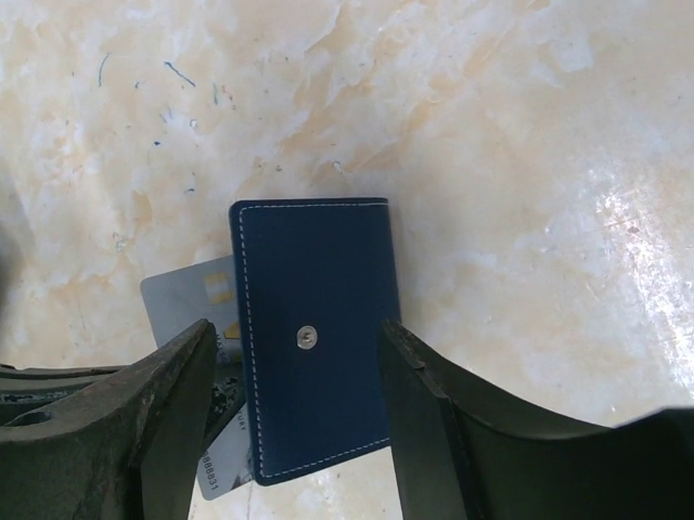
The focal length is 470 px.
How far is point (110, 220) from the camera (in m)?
0.28
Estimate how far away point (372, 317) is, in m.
0.19
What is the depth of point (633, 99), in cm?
17.6
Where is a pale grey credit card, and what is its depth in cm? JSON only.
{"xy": [190, 295], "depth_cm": 16.7}
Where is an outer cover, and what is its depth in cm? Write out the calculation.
Position in the image: (311, 244)
Opposite edges: (309, 200), (332, 464)
Size in pixels = √((332 - 309)² + (464 - 200)²) = 265 px
True size ≈ 9.8 cm
Distance from the camera = focal length · true size / size in pixels = 470 · 9.8 / 265 = 17.4 cm
